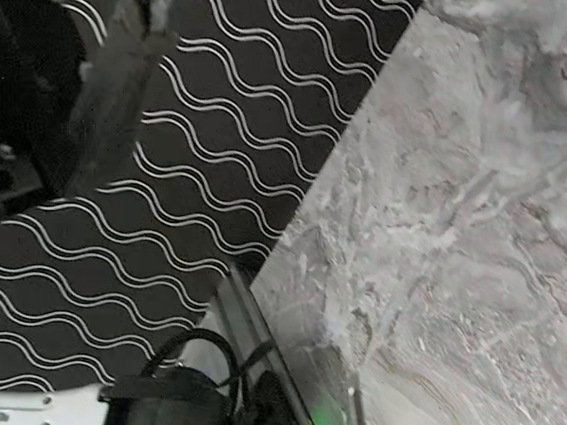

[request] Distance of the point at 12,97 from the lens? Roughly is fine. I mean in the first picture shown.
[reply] About 150 millimetres
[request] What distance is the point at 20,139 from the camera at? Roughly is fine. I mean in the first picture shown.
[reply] About 157 millimetres
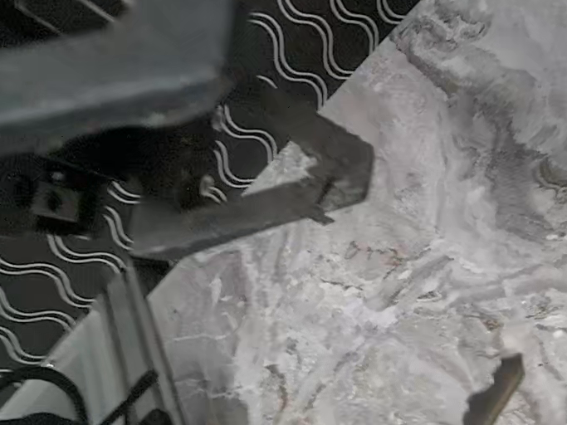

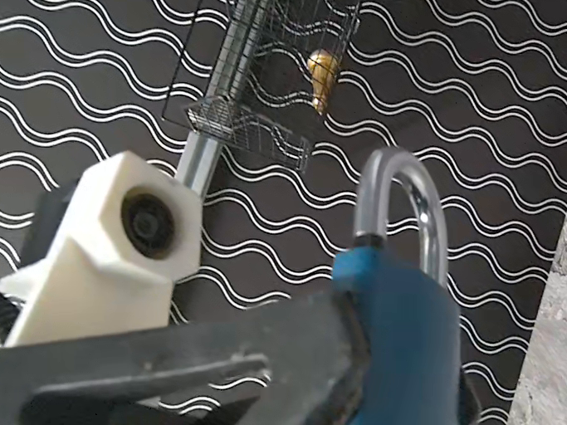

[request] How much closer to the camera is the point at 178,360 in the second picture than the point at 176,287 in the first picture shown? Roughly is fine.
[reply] 190 millimetres
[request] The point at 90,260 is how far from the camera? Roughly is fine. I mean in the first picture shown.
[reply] About 669 millimetres
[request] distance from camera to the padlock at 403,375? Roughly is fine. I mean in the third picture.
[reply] About 93 millimetres
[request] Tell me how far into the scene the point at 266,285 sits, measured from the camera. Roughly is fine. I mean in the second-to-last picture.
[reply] About 494 millimetres
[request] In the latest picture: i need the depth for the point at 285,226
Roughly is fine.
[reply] About 621 millimetres
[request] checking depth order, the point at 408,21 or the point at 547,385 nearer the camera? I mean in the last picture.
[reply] The point at 547,385
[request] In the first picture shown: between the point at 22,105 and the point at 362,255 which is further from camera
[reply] The point at 362,255
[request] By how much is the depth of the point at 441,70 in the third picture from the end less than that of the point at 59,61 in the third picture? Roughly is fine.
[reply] 111 millimetres
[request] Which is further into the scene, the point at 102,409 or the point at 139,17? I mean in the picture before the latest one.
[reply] The point at 102,409
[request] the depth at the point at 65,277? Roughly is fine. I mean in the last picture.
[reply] About 166 millimetres
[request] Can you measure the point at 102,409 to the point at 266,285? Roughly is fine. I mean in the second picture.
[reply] About 201 millimetres
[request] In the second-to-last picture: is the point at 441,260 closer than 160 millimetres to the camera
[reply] No
